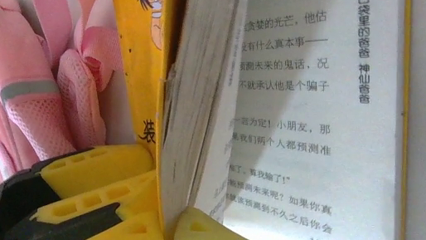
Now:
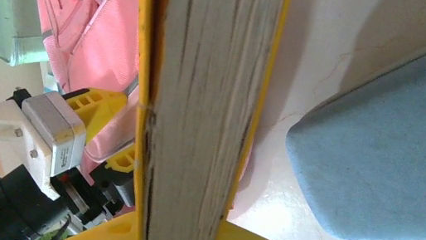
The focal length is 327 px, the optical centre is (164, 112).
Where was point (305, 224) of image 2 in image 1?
out of view
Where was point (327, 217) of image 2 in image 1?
out of view
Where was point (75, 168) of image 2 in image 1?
moved
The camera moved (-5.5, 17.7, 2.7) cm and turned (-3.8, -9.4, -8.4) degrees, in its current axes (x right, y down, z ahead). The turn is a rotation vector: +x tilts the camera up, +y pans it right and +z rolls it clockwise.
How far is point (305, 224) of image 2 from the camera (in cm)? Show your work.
Same point in image 1: out of view, so can't triangulate
Depth ≈ 23.3 cm
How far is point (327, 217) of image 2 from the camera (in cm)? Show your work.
Same point in image 1: out of view, so can't triangulate
Depth ≈ 17.9 cm
